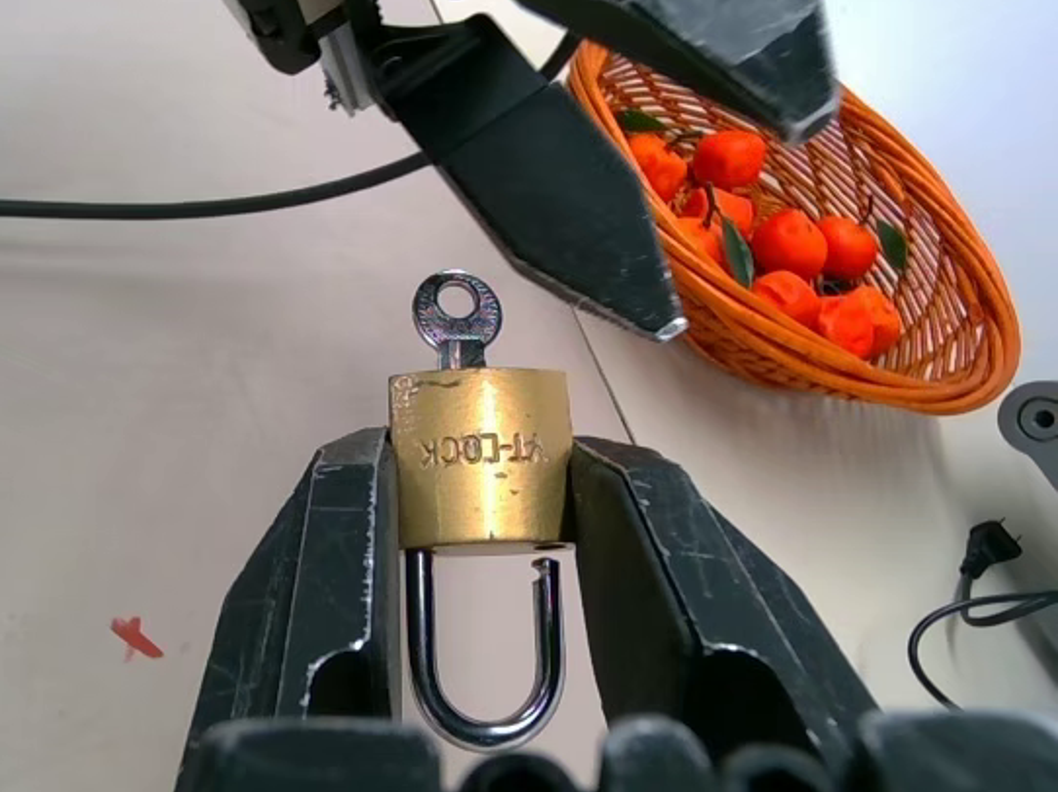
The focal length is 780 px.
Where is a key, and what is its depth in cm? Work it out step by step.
Pixel: (453, 320)
Opposite edges: (414, 319), (502, 319)
Span in the image = 502 - 414 = 88 px
Real span ~ 1.2 cm
Depth = focal length * real span / span in the image = 780 * 1.2 / 88 = 10.6 cm
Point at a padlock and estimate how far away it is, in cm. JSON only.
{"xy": [479, 467], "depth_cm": 9.3}
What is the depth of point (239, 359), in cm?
27.3
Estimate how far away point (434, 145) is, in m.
0.13
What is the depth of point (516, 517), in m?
0.09
